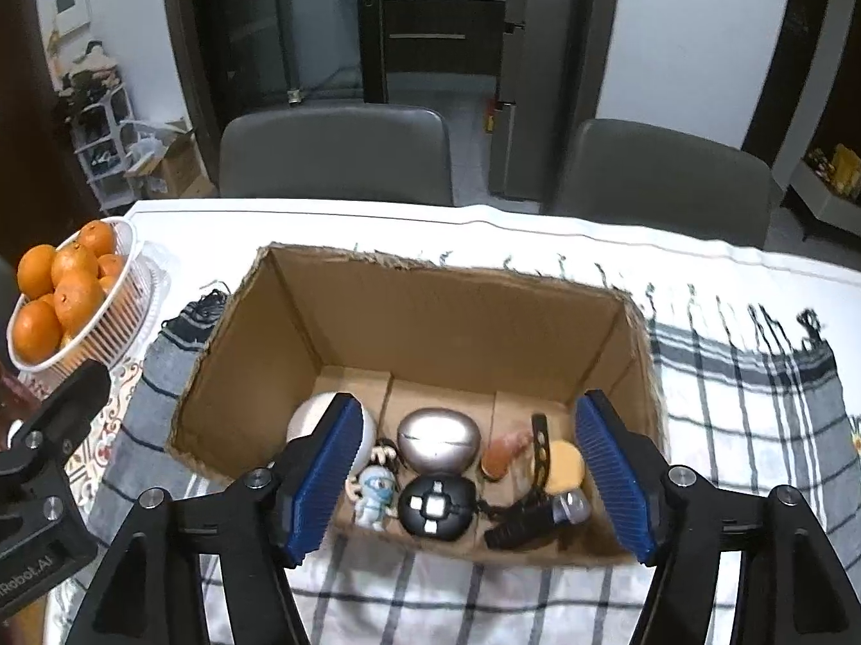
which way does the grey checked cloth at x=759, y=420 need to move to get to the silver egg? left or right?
left
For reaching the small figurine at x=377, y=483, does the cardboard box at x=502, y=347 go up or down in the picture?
down
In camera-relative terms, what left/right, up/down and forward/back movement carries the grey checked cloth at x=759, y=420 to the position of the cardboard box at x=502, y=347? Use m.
left by 0.28 metres / up by 0.09 metres / back by 0.04 metres
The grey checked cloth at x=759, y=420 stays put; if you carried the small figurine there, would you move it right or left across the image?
right
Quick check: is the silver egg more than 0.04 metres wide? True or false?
true
